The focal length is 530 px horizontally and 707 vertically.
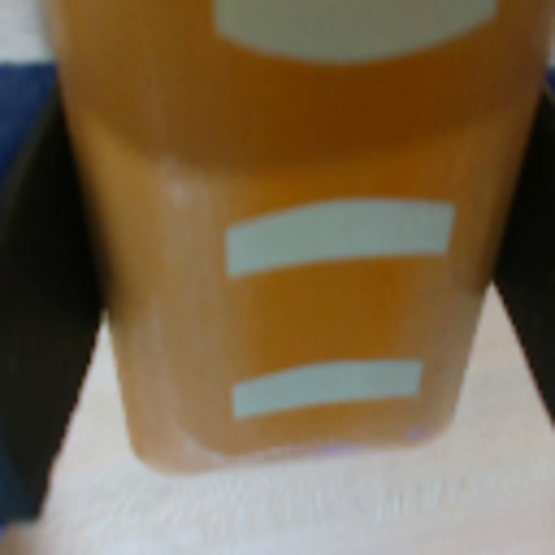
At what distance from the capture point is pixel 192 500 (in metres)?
0.131

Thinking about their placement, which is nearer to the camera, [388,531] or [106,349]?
[106,349]

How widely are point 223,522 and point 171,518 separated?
13 mm

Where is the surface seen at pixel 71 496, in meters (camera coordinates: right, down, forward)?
(-0.048, 0.038, 0.125)

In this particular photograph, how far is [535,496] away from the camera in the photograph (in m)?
0.144

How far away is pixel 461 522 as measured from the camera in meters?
0.147

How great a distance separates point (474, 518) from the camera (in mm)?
146

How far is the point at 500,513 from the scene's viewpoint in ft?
0.481

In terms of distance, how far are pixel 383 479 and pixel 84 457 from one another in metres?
0.071

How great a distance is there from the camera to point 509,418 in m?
0.127

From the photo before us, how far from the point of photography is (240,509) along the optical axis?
0.134 m

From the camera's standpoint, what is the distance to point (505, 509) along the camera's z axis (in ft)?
0.478

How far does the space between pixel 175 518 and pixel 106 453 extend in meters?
0.024

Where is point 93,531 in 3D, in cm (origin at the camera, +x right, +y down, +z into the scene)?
(-4.5, 4.7, 13.2)

